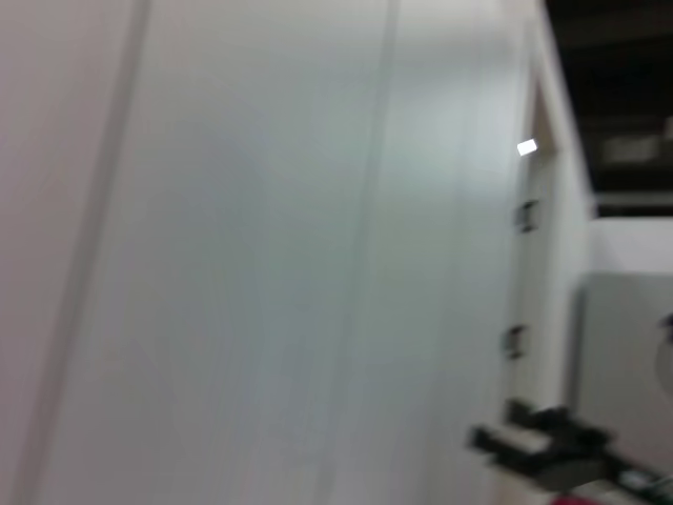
the camera and the point at (117, 236) less than 50 centimeters apart?
1: No
2: Yes
2
what is distance of the point at (641, 372) to the camera
1: 318.5 centimeters
2: 569.0 centimeters
3: 178.3 centimeters
3
Give the 3D distance separating the point at (117, 236) and the point at (94, 378).
1: 8.5 centimeters
2: 14.7 centimeters
1
the camera and the point at (625, 387) more than 350 centimeters apart?
1: No
2: Yes
1
What distance separates the point at (288, 325) from the camera?
1: 31.5 centimeters
2: 18.0 centimeters
3: 55.2 centimeters
3
So how far away from us is the point at (109, 327) in this picture?
1: 38.6 centimeters
2: 62.7 centimeters
1
depth from camera for the point at (228, 379)
1: 48.9 centimeters
2: 28.5 centimeters
1
